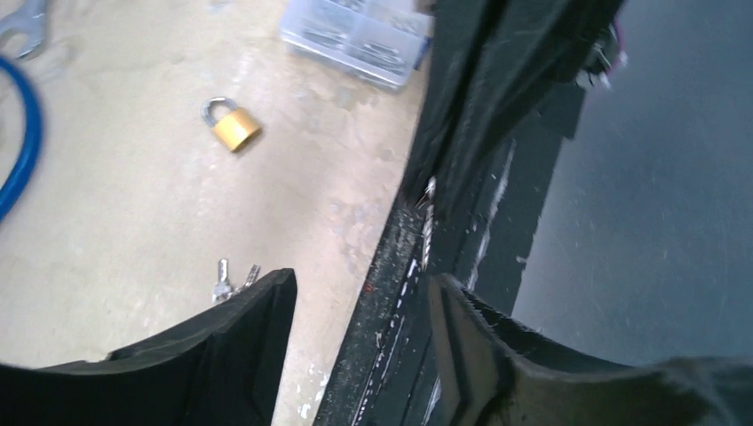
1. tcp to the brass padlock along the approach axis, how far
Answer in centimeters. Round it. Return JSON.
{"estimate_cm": 23}
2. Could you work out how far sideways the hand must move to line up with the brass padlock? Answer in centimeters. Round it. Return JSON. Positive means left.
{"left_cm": 13}
